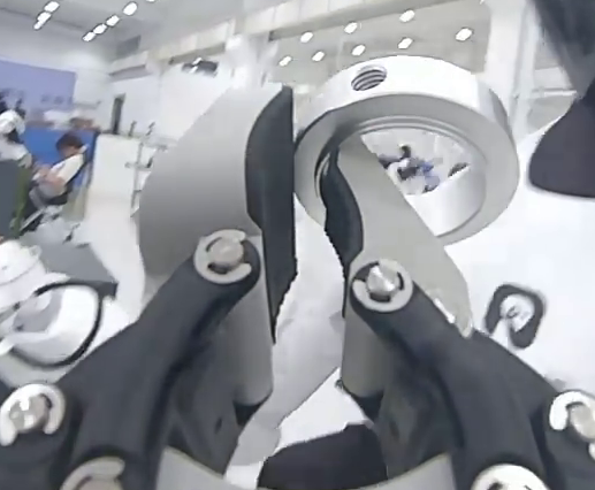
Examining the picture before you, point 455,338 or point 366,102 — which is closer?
point 455,338

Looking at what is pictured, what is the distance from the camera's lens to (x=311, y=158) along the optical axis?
12.2 centimetres

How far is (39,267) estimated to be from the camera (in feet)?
1.744

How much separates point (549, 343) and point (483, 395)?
0.725ft

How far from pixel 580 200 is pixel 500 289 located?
0.069 m

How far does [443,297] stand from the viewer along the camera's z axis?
91 millimetres

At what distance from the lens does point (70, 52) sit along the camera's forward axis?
7.747 metres

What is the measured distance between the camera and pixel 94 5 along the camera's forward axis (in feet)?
25.509

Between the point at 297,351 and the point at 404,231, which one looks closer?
the point at 404,231

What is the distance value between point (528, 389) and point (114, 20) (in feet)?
29.570

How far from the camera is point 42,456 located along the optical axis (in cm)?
7.4

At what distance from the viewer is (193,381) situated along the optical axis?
84 millimetres

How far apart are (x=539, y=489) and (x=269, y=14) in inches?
356.27

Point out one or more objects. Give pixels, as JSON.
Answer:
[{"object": "ring", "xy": [447, 152]}]

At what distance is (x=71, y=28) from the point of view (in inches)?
304.55

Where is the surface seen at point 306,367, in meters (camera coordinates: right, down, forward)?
(0.010, 0.126, 0.606)

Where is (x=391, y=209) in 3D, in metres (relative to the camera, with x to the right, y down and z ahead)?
(0.018, -0.007, 0.107)

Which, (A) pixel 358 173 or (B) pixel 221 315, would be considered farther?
(A) pixel 358 173
